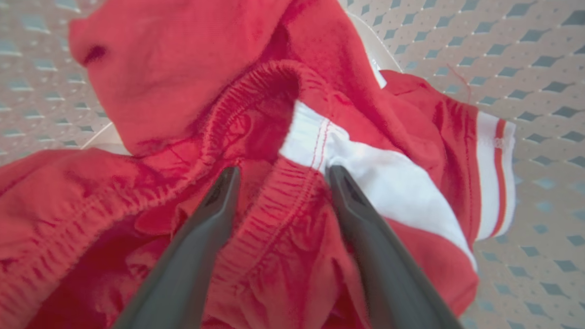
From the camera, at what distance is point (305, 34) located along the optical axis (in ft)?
0.302

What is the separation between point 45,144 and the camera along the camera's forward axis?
0.106 meters

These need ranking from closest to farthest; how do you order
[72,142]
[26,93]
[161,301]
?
[161,301] → [26,93] → [72,142]

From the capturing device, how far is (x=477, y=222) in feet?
0.367

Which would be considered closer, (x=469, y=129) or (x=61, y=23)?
(x=61, y=23)

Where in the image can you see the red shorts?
[283,281]

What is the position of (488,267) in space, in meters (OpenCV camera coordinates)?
(0.170, 0.089, 0.203)

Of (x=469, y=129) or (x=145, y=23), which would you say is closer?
(x=145, y=23)

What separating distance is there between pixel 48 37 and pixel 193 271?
8.9 cm

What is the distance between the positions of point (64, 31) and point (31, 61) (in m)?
0.015

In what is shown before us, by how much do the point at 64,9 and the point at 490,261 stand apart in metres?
0.308

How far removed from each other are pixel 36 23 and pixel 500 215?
0.653 ft

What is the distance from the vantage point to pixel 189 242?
0.229 feet

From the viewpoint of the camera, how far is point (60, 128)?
10.5 cm

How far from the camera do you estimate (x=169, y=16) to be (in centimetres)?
7.3

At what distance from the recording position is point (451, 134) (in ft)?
0.408

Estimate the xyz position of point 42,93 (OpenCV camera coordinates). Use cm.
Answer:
(-9.6, -2.7, 8.6)

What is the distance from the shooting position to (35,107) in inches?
3.51
